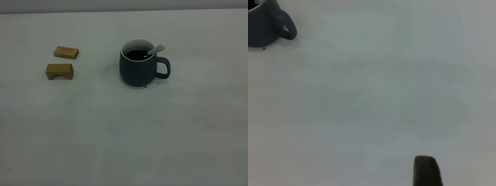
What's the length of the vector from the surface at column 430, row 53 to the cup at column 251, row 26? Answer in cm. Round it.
30 cm

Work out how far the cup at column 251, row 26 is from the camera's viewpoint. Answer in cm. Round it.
52 cm

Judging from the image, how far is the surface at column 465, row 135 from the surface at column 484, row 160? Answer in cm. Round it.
4 cm

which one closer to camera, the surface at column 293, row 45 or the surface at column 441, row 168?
the surface at column 441, row 168

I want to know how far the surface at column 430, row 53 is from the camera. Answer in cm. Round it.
57 cm

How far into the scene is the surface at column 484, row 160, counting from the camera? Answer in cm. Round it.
48 cm

